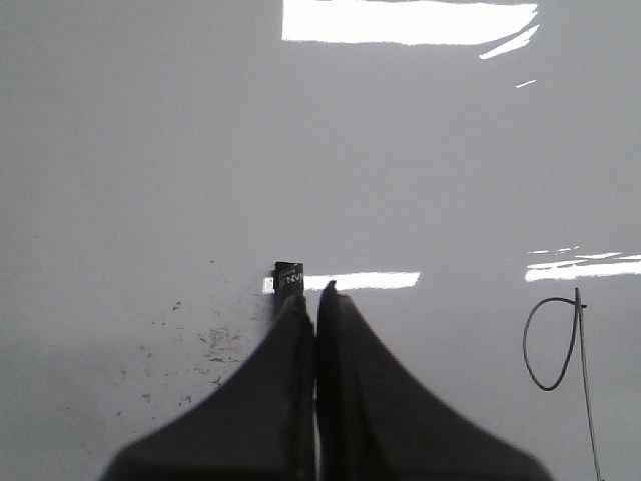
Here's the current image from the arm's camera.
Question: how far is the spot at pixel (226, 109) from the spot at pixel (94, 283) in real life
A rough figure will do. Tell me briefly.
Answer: Just about 0.17 metres.

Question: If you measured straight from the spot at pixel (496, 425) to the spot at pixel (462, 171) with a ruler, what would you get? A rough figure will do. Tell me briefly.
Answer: Approximately 0.22 metres.

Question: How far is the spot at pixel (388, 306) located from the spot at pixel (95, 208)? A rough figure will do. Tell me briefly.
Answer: Close to 0.25 metres.

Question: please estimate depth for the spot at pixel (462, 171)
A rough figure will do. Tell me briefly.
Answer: Depth: 0.44 metres.

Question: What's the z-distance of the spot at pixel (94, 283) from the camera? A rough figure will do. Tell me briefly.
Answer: The spot at pixel (94, 283) sits about 0.37 metres away.

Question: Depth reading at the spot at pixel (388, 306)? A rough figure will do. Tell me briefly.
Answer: About 0.41 metres from the camera.

